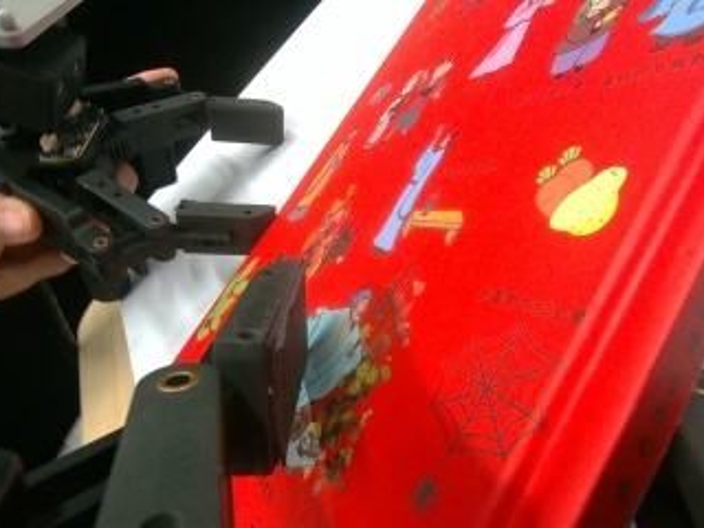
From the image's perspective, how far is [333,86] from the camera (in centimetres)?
27.4

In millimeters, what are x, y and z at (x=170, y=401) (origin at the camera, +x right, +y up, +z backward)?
(-25, -19, -65)

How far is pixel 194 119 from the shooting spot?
26.0 centimetres

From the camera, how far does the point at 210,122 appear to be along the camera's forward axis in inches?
10.36

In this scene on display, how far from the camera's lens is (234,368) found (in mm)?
71

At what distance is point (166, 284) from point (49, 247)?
60mm

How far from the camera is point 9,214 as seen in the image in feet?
0.624

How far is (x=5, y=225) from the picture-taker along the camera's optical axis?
19.1cm

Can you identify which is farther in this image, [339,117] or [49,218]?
[339,117]

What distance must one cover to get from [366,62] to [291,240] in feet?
0.443

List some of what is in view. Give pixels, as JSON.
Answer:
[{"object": "red cover", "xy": [559, 276]}]

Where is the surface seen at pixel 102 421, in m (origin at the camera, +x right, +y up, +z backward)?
(-0.138, -0.087, -0.265)

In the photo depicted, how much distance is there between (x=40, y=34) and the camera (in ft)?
0.643

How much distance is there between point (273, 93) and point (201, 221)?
16.4 centimetres

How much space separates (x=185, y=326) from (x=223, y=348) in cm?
17.0

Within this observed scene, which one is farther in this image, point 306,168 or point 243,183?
point 243,183

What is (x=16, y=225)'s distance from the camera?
0.623 feet

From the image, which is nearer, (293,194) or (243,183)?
(293,194)
